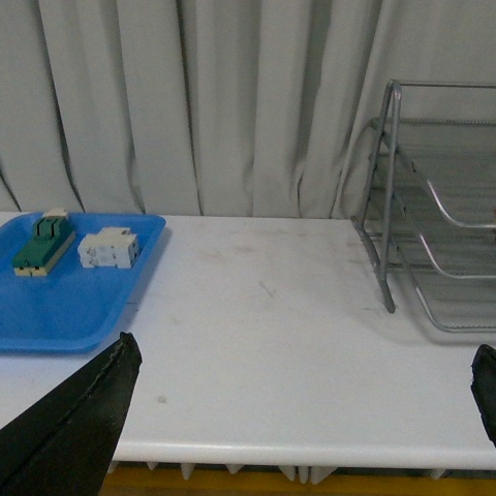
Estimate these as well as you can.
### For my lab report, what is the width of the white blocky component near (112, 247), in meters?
Around 0.084 m, I'd say.

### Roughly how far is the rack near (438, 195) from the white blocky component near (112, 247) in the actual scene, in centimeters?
Around 42.8 cm.

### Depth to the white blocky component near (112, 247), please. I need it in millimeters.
583 mm or so.

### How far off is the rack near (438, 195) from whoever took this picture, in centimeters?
It's 41.9 cm away.

